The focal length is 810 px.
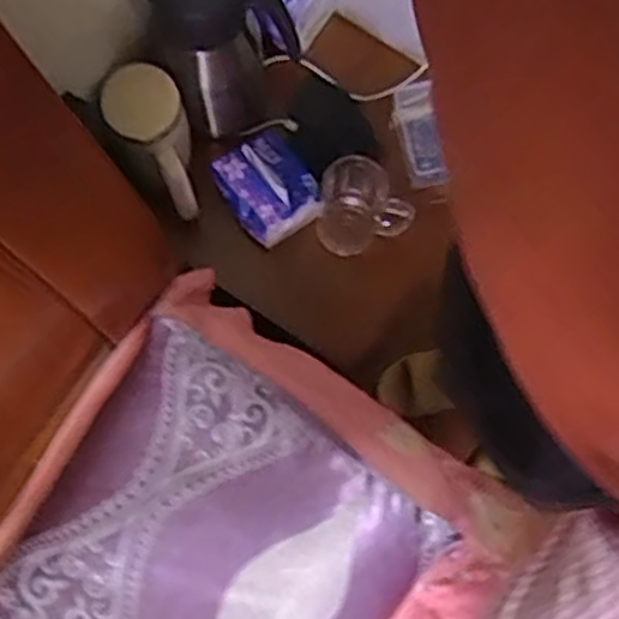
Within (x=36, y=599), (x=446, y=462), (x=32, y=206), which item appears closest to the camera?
(x=32, y=206)

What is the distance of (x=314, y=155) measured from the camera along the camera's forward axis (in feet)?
3.540

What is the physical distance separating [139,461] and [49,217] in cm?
26.7

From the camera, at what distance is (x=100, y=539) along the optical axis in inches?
31.38

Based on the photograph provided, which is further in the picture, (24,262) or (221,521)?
(221,521)

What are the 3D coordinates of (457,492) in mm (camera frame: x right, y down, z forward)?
(171, 212, 923)

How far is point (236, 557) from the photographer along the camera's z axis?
0.798 meters

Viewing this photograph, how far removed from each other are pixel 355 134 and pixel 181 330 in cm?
39.0

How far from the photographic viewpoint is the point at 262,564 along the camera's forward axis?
79.8 cm

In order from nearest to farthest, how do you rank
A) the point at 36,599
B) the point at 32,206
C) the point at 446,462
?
the point at 32,206 < the point at 36,599 < the point at 446,462

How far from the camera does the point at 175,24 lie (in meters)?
0.927

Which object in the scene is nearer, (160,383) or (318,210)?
(160,383)

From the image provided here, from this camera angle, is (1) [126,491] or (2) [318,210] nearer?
(1) [126,491]

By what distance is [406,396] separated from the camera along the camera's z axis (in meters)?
1.468

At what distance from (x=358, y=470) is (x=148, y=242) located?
0.324m

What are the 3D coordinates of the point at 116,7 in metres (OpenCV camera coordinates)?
(-0.205, -0.320, 0.883)

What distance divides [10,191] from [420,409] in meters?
0.974

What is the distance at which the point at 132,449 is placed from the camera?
82.7 centimetres

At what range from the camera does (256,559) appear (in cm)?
79.9

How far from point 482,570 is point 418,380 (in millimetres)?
587

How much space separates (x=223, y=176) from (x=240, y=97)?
3.85 inches

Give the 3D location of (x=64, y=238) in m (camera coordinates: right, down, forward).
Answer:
(-0.220, -0.063, 0.728)

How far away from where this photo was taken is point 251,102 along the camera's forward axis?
1.038 meters
